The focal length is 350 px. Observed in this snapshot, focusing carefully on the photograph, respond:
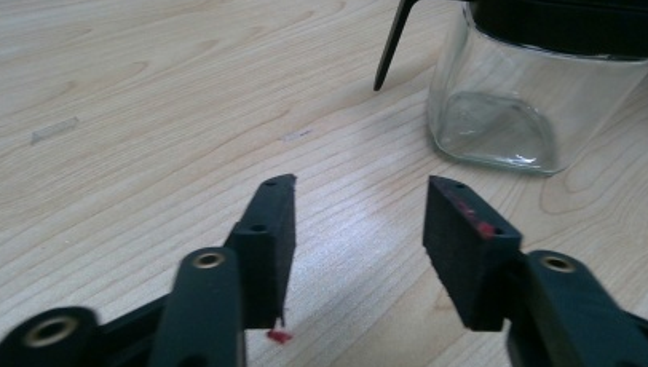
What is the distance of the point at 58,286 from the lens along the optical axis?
0.423ft

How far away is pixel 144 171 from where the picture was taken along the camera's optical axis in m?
0.166

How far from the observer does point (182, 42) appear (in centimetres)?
24.2

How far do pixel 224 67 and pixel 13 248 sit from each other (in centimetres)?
14.5

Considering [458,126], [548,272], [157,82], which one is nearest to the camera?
[548,272]

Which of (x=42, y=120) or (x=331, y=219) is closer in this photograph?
(x=331, y=219)

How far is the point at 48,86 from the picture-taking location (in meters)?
0.203

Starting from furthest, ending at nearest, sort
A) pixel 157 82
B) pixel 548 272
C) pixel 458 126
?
1. pixel 157 82
2. pixel 458 126
3. pixel 548 272

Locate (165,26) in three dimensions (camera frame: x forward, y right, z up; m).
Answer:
(0.255, -0.117, 0.116)

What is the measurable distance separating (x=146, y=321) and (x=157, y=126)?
0.148 meters

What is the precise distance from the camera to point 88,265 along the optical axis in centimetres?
13.5

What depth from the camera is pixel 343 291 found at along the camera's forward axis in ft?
0.436

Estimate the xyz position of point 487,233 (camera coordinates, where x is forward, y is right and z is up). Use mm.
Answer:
(70, 33, -10)

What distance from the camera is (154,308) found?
0.064 meters

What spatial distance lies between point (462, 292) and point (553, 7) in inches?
3.99

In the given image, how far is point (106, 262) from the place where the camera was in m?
0.136

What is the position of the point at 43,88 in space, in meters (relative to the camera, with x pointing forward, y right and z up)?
(0.202, -0.164, 0.055)

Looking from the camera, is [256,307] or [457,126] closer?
[256,307]

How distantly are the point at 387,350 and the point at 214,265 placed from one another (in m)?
0.081

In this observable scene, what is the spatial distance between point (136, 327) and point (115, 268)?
8.7 cm

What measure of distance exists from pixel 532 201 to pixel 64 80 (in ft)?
0.882

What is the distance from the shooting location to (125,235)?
14.4 centimetres
